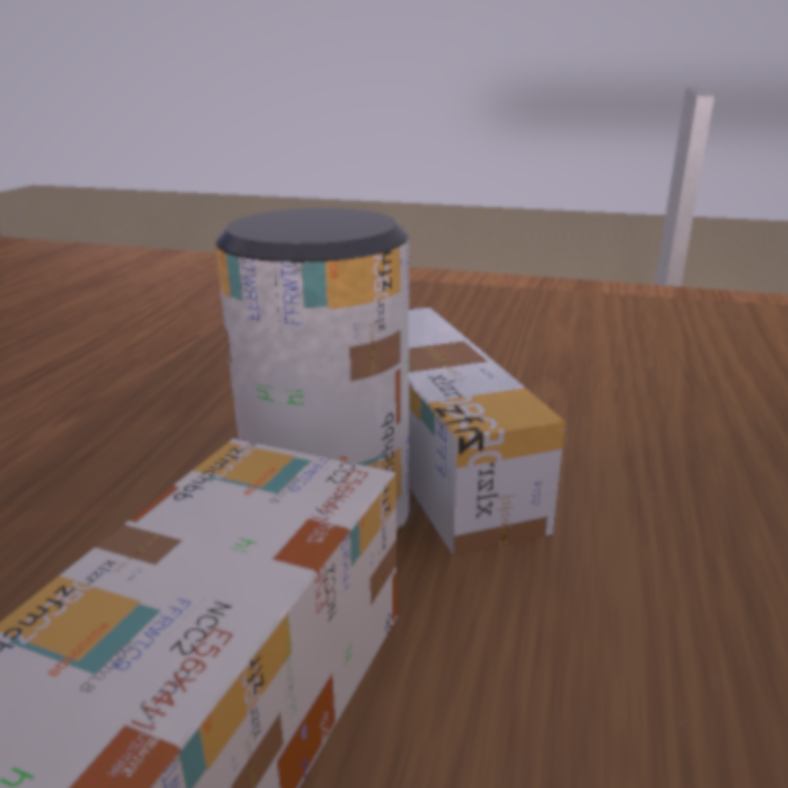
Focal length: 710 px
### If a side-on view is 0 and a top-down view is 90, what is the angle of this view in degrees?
~25°.

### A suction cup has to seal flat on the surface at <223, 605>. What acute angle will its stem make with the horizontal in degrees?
~90°.

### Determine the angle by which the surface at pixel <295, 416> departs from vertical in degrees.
~0°.

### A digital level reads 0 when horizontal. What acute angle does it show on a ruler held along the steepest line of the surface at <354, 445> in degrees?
~90°.

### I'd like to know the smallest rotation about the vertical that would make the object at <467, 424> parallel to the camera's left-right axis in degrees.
~72°.

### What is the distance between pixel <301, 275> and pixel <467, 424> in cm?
~8.3 cm.

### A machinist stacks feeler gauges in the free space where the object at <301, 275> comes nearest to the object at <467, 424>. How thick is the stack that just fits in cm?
~0.6 cm.

